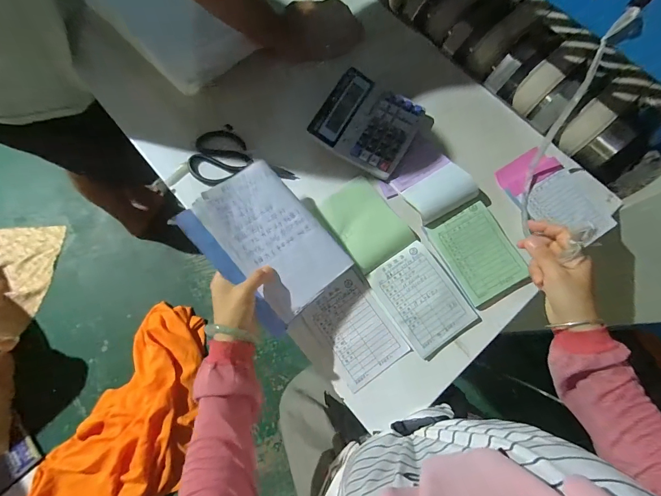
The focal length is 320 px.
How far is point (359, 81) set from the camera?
0.571 metres

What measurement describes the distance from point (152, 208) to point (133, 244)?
231 mm

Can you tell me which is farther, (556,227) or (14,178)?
(14,178)

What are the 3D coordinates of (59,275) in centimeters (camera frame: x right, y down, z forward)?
(-113.0, 11.4, 134.3)

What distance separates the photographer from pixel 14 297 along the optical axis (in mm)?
1288

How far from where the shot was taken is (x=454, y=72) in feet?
1.960

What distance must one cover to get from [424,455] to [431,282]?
0.242 m

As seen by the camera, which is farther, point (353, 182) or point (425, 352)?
point (353, 182)

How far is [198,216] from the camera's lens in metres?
0.438

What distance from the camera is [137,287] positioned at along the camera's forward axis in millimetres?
1363

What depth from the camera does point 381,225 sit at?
0.520 m

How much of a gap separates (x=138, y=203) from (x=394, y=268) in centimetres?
113.2

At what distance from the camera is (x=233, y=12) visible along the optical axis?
0.550 meters

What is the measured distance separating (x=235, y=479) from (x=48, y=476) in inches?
51.06

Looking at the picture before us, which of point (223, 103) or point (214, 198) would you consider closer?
point (214, 198)

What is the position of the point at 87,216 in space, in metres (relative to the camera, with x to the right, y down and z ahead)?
(-1.049, -0.135, 1.394)

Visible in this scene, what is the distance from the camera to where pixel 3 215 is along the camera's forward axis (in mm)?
1458

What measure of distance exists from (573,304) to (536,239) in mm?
87

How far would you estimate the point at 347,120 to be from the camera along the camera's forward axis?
559 mm

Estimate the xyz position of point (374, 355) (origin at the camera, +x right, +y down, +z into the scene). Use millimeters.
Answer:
(65, 159, 477)

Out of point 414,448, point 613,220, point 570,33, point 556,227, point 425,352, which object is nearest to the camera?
point 414,448

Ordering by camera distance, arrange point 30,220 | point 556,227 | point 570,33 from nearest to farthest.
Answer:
point 556,227 → point 570,33 → point 30,220

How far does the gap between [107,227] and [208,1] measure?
1.209 m
